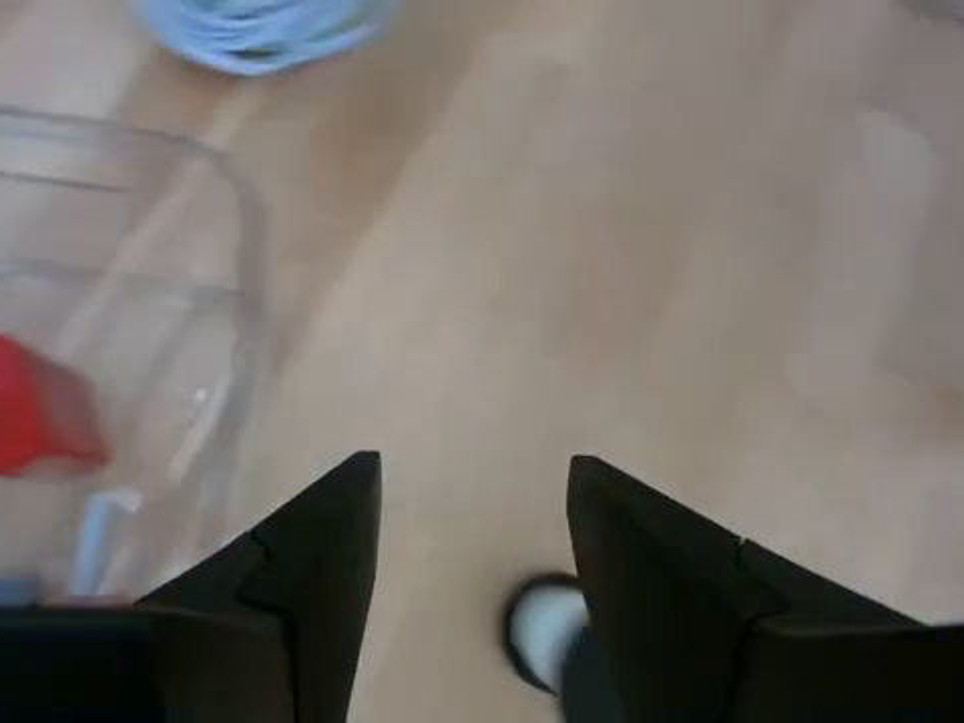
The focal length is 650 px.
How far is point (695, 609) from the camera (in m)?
0.066
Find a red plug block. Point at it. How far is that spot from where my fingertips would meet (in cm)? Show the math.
Where the fingertips would meet: pixel (472, 482), depth ~ 11.0 cm
Red plug block: pixel (9, 408), depth ~ 21.9 cm
Forward = object depth - fingertip depth = 21.9 - 11.0 = 10.9 cm
Right of the fingertips ~ -14.7 cm
Down from the fingertips ~ -0.5 cm
Total distance = sqrt(forward**2 + right**2 + down**2) = sqrt(10.9**2 + (-14.7)**2 + (-0.5)**2) = 18.3 cm
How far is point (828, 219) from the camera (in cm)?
31.9
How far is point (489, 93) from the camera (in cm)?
32.5
